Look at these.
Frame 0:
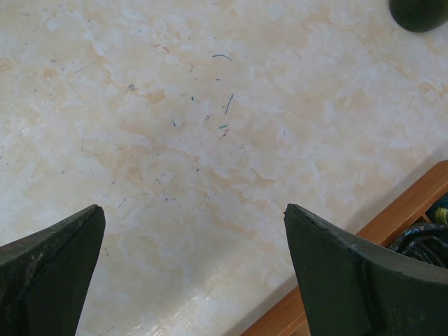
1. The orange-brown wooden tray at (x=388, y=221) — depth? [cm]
About 29.7 centimeters.
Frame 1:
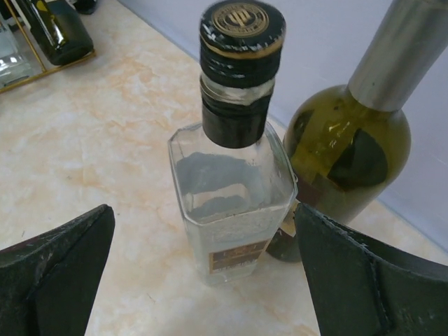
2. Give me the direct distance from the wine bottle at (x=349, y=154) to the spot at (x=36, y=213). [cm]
That's roughly 35.2 centimeters.
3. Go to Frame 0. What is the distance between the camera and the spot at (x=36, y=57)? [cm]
It's 29.9 centimeters away.
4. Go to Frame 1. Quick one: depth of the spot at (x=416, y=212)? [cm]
Its depth is about 36.0 centimeters.
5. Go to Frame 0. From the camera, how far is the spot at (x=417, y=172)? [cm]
Close to 34.5 centimeters.
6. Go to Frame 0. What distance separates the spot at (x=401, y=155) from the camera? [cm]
About 34.5 centimeters from the camera.
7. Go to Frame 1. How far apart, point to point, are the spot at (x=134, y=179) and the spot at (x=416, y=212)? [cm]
roughly 34.2 centimeters
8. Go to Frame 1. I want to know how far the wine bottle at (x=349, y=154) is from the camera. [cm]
Its depth is about 17.0 centimeters.
